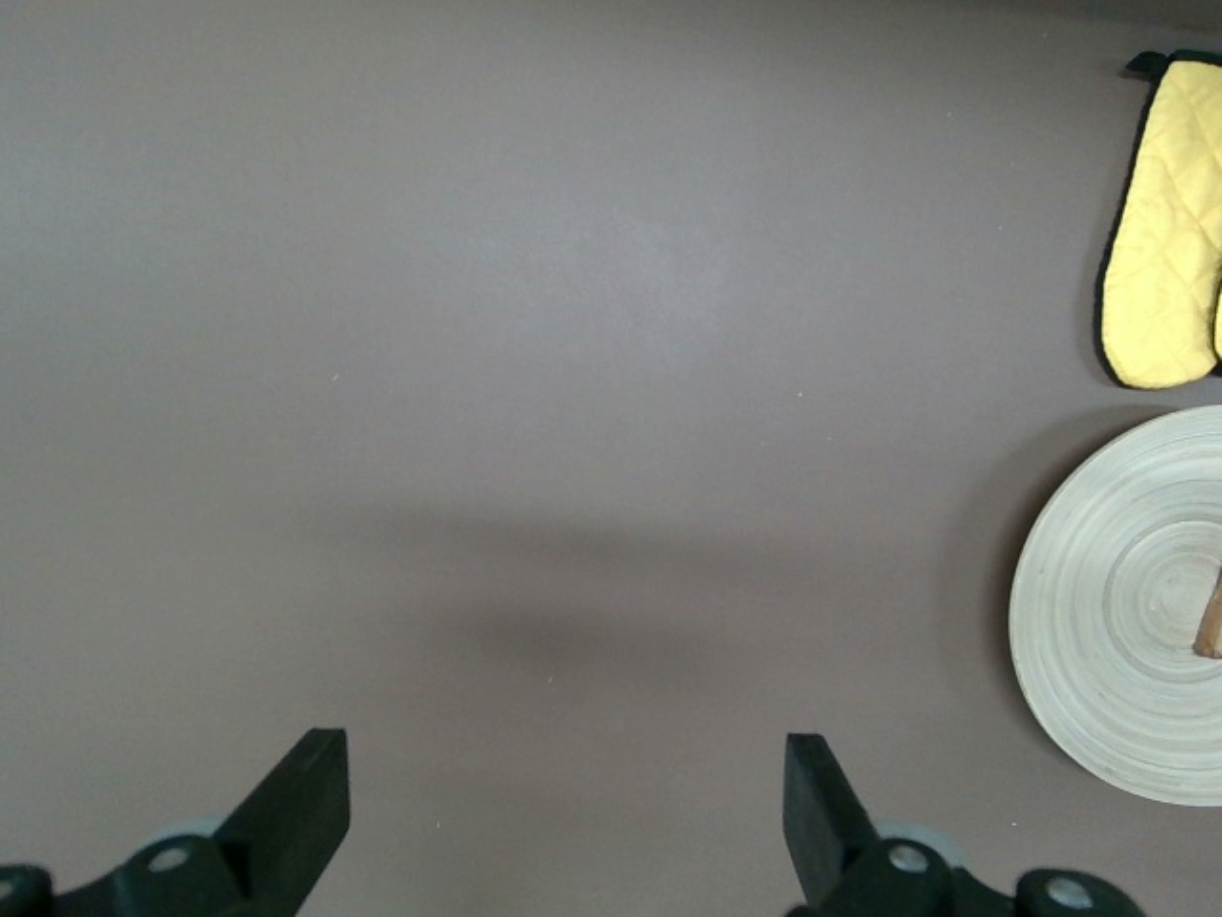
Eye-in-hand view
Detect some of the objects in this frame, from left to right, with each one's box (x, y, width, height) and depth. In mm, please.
- white round lid: [1010, 407, 212, 399], 546 mm
- yellow oven mitt: [1098, 52, 124, 338], 528 mm

